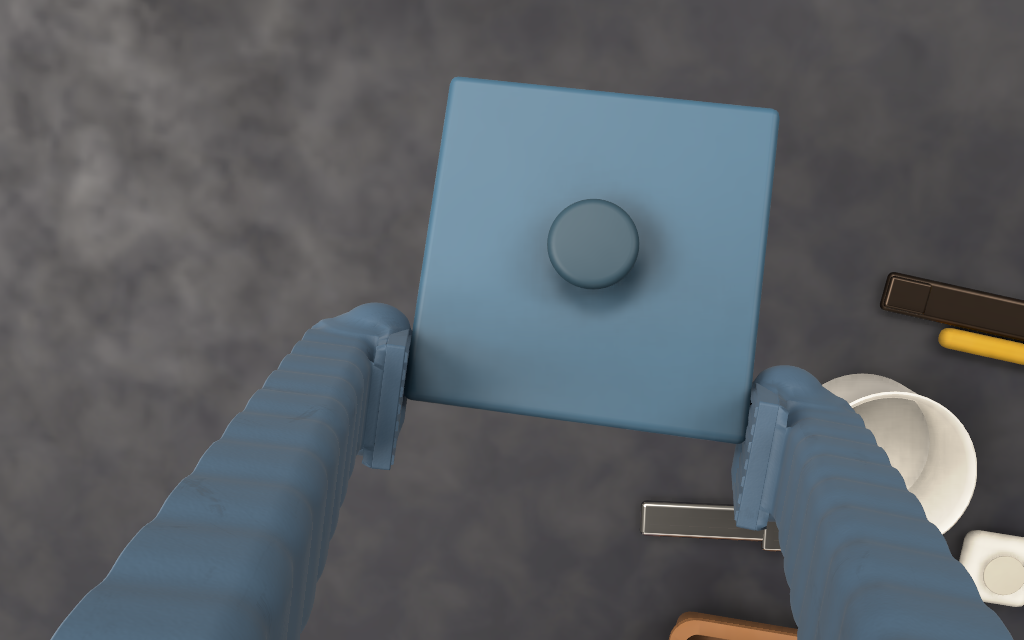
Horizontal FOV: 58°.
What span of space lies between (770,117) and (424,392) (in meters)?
0.14

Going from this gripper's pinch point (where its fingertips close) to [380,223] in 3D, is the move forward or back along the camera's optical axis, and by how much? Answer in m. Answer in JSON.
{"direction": "forward", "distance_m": 0.351}

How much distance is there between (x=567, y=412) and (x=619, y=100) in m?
0.10

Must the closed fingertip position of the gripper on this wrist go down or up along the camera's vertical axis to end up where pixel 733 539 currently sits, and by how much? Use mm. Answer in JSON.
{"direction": "down", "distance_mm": 127}

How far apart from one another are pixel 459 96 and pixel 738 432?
14.0 centimetres

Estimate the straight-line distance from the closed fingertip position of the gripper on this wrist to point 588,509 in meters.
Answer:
0.39

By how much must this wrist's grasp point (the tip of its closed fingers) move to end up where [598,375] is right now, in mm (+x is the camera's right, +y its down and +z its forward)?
(7, -12, -13)

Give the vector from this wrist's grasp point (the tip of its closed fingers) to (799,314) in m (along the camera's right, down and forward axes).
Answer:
(0.179, -0.033, 0.339)

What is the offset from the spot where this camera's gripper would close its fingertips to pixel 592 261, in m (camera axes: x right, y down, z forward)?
(0.005, -0.047, -0.022)

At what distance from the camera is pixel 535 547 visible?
67.7 cm

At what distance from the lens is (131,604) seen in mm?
106

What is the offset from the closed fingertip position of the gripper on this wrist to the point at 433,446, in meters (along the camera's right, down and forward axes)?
(-0.076, 0.063, 0.371)

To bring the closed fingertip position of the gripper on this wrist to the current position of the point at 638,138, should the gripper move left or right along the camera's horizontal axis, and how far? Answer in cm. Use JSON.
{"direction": "right", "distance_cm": 2.1}

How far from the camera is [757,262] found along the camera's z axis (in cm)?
28.9

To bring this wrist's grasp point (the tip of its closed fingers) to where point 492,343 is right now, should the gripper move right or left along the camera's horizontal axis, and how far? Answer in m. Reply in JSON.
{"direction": "left", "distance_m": 0.026}

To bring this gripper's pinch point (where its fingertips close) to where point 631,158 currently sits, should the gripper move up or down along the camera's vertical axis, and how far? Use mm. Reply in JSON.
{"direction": "up", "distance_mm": 81}

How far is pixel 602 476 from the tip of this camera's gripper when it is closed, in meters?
0.38

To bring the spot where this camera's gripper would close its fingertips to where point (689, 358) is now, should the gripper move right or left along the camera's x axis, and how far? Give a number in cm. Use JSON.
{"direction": "right", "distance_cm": 3.5}

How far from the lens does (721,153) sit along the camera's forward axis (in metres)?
0.29

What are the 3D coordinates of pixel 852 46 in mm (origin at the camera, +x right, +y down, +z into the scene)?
(225, -181, 613)
